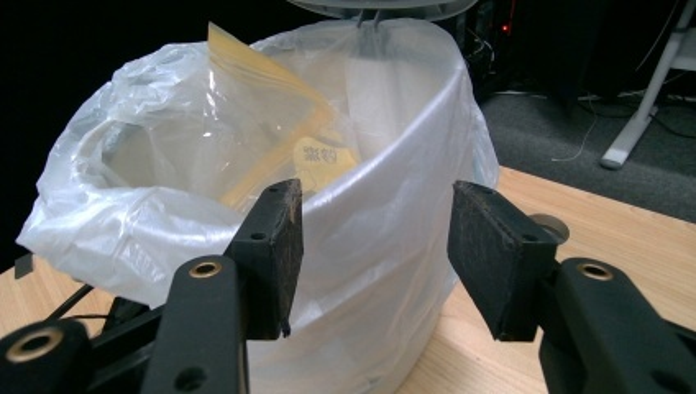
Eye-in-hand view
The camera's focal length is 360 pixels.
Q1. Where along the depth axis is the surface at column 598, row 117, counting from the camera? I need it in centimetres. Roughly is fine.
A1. 157 centimetres

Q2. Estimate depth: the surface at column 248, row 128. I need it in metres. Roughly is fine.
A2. 0.26 metres

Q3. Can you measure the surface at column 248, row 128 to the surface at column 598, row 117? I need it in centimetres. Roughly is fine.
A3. 179 centimetres

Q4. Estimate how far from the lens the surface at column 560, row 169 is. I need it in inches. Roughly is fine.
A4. 54 inches

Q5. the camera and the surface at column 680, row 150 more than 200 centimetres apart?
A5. no

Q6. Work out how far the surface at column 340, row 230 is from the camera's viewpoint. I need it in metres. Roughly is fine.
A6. 0.13 metres

